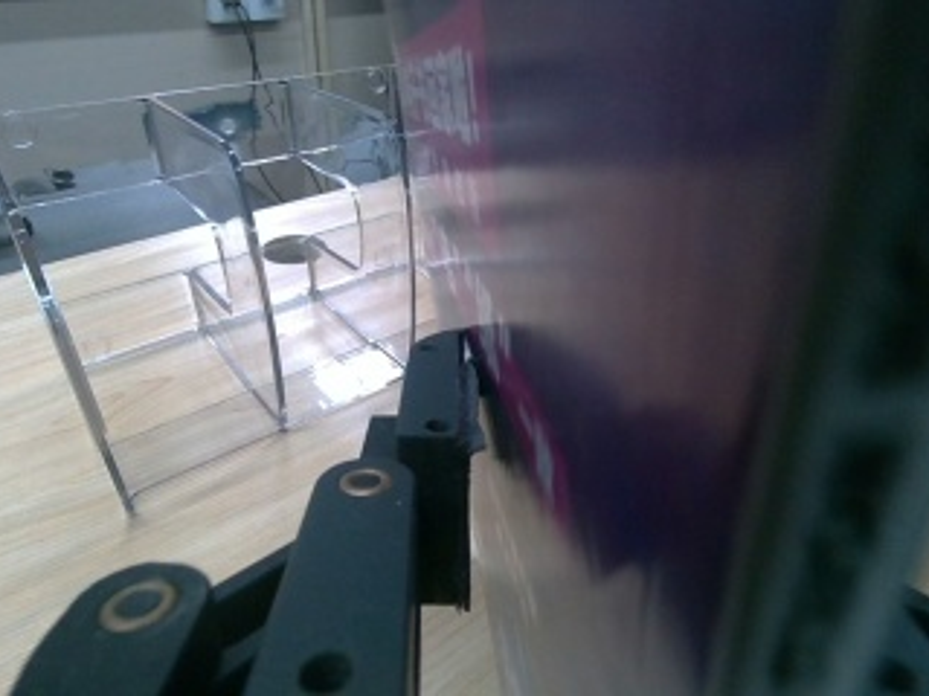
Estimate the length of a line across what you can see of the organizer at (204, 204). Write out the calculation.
Real span ≈ 19.3 cm
Edges: (178, 92), (305, 420)
Span in the image = √((305 − 178)² + (420 − 92)²) = 352 px
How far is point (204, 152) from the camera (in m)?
0.282
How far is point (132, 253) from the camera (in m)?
0.479
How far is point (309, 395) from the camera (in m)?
0.351
